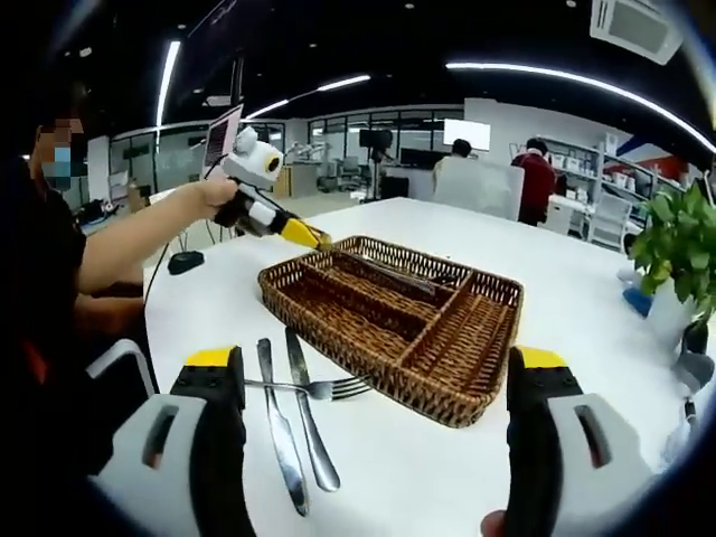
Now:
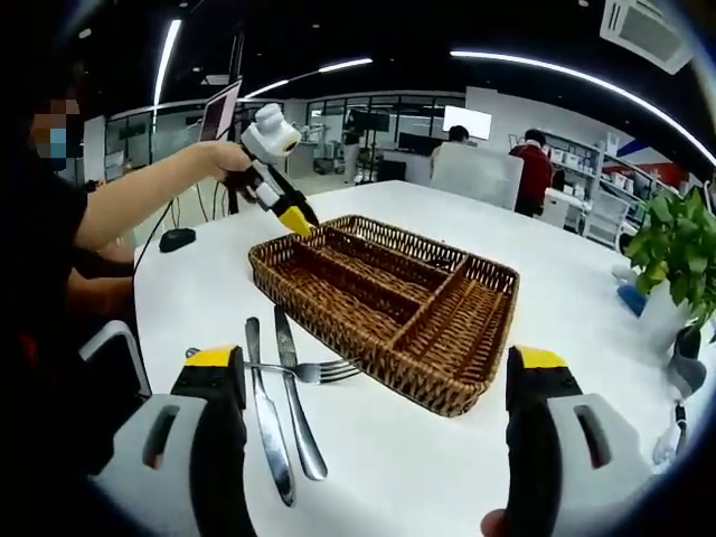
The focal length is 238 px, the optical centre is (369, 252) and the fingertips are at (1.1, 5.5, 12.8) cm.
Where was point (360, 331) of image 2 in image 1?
[370, 350]
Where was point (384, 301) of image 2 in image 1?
[392, 320]
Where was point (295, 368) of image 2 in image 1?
[308, 386]
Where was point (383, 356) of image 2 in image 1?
[392, 373]
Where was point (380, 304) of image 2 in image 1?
[389, 323]
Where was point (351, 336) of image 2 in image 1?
[361, 354]
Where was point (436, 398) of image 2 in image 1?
[445, 411]
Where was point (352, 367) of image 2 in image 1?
[363, 383]
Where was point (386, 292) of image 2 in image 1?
[394, 311]
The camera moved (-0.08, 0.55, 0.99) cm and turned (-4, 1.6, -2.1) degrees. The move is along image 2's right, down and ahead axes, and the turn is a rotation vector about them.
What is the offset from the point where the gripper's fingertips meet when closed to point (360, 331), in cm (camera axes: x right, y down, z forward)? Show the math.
Same point in image 1: (370, 350)
Lens distortion: small
Without the rotation = (370, 350) rotated by (4, -1.6, 2.1) degrees = (360, 331)
Parallax in x = 360 - 360 = 0 px, too small to triangulate
Depth ≈ 21.2 cm
Right of the camera ≈ -0.8 cm
Down from the camera ≈ 7.4 cm
From the fingertips = (right, down, depth) - fingertips = (-0.8, 7.4, 21.2) - (1.1, 5.5, 12.8) = (-1.9, 1.9, 8.4) cm
Between the fingers? no
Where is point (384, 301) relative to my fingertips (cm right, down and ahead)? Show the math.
Same point in image 1: (392, 320)
Lens distortion: small
Without the rotation = (392, 320) rotated by (4, -1.6, 2.1) degrees = (383, 303)
Parallax in y = 303 - 301 = 2 px, too small to triangulate
Depth ≈ 29.3 cm
Right of the camera ≈ 1.8 cm
Down from the camera ≈ 6.2 cm
From the fingertips = (right, down, depth) - fingertips = (1.8, 6.2, 29.3) - (1.1, 5.5, 12.8) = (0.7, 0.7, 16.5) cm
Between the fingers? no
